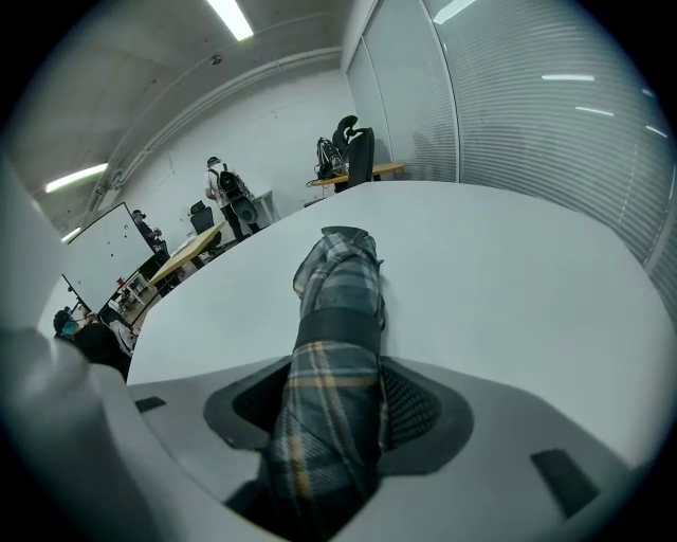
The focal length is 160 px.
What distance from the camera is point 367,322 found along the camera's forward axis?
0.091 metres

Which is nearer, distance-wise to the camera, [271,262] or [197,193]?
[271,262]

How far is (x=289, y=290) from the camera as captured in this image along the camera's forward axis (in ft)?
0.641

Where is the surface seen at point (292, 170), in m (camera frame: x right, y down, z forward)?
(-0.769, -1.696, 2.342)

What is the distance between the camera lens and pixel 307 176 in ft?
7.935

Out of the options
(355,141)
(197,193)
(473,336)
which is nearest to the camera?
(473,336)

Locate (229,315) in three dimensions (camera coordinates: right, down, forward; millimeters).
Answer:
(-145, 57, 184)

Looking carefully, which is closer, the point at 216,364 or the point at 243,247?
the point at 216,364

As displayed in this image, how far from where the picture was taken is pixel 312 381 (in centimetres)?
7.0

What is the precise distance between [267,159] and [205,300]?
2.895 metres

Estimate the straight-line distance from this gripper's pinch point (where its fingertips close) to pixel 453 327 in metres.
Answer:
0.098

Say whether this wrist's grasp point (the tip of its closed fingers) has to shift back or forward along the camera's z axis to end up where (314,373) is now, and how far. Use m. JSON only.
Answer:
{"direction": "back", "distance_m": 0.034}

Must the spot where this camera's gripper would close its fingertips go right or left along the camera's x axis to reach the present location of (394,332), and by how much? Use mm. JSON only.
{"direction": "right", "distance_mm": 51}

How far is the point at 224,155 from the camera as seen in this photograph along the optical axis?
2005 millimetres

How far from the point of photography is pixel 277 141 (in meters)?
2.017

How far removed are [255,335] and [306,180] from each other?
2.869 m

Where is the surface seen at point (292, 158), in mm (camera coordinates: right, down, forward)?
(-749, -1857, 2212)

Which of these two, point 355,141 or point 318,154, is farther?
point 318,154

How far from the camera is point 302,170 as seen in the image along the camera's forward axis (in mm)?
2357

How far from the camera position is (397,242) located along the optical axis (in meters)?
0.222

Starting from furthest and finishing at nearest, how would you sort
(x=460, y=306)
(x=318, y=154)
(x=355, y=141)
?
(x=318, y=154) > (x=355, y=141) > (x=460, y=306)

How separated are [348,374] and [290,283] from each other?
0.514 ft

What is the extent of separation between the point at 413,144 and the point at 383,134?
554mm

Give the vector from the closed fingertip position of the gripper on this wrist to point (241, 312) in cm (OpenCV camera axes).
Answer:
(-11.7, -0.2, 7.6)

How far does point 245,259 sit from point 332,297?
0.958 feet

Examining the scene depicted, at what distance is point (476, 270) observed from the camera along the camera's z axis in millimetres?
143

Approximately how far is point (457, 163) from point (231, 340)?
1199 mm
